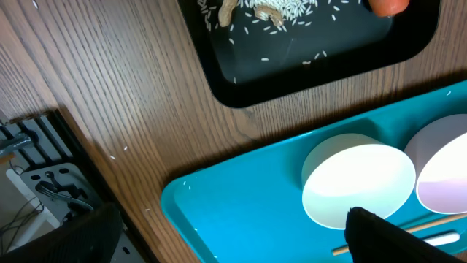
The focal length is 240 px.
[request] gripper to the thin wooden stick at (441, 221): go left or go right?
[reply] right
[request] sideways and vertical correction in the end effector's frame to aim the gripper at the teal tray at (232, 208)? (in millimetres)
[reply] left: 2 millimetres; down: 168 millimetres
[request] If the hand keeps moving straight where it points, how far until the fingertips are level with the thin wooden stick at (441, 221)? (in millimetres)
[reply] 185 millimetres
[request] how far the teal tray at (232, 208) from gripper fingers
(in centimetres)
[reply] 24.6 centimetres
